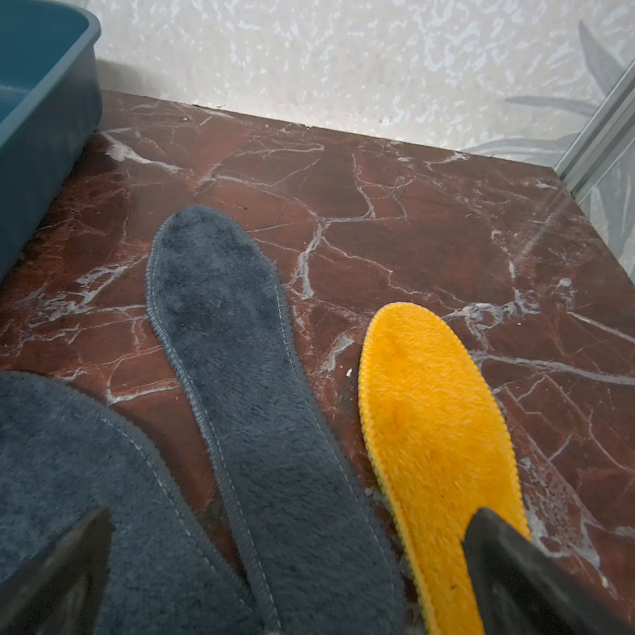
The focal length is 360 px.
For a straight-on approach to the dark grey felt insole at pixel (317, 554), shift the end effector 0.012 meters right and 0.060 meters down.
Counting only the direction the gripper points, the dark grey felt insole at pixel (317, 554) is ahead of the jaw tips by 0.030 meters.
